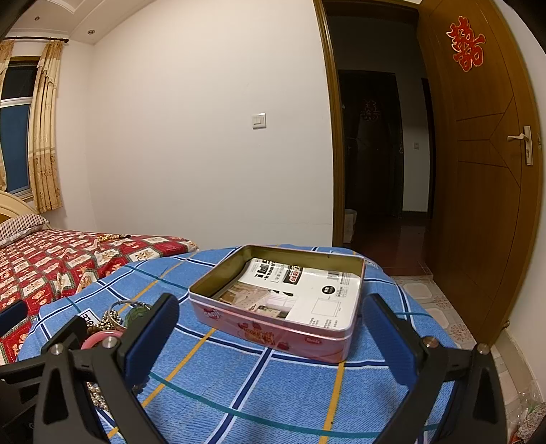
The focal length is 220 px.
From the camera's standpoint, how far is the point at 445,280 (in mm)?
1105

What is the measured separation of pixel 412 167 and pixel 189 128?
2.769 m

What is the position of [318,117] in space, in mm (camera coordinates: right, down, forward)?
(273, -633, 1206)

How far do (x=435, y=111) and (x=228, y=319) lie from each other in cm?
176.8

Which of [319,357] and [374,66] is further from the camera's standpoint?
[374,66]

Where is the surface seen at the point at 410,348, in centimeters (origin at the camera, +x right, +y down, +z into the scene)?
(4.9, 4.4, 5.7)

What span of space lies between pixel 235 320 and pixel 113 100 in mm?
2230

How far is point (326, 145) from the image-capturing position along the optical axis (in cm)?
124.6

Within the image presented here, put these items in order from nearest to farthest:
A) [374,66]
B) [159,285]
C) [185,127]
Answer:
[159,285] < [185,127] < [374,66]

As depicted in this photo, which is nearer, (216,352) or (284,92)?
(216,352)

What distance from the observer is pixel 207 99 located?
129.3 centimetres

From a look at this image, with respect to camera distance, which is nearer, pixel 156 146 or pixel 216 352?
pixel 216 352

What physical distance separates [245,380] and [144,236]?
0.669 metres

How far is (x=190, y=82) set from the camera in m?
1.273

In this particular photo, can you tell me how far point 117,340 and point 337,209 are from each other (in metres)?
1.378

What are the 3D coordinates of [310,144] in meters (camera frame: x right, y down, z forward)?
(0.230, -0.471, 1.265)

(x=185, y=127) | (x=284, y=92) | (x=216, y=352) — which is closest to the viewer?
(x=216, y=352)

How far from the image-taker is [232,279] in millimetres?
347

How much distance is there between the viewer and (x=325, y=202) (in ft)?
4.431

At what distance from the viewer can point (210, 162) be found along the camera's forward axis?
4.653 feet

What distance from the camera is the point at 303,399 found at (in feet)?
0.471

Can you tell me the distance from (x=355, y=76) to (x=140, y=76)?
255.7 centimetres

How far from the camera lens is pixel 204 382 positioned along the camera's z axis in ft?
0.540
